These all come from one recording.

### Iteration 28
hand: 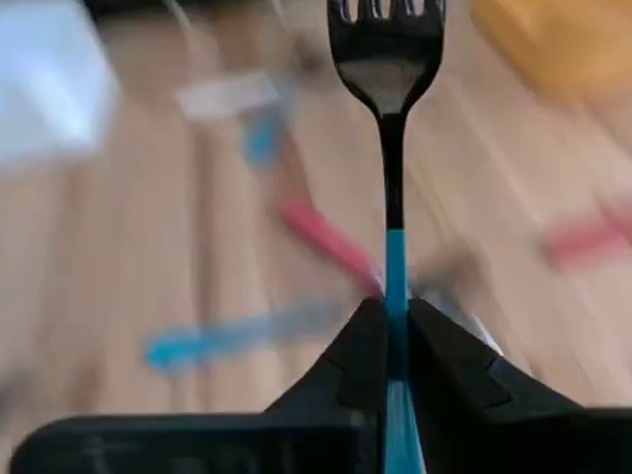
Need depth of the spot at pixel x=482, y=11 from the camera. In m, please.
about 0.407 m
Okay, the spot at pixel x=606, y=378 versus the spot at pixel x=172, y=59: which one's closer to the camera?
the spot at pixel x=606, y=378

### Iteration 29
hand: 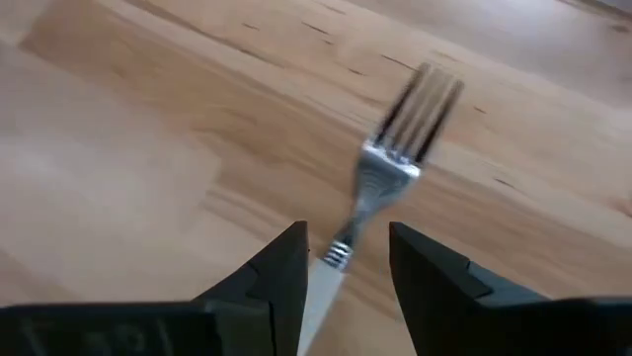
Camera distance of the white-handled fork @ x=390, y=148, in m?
about 0.136 m
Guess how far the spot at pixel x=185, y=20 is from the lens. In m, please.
about 0.153 m
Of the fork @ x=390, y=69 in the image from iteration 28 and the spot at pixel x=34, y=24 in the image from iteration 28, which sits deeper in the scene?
the spot at pixel x=34, y=24 in the image from iteration 28
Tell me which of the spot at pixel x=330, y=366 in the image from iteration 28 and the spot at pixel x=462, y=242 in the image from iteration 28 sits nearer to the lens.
the spot at pixel x=330, y=366 in the image from iteration 28
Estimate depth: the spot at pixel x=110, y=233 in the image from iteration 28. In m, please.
about 0.348 m
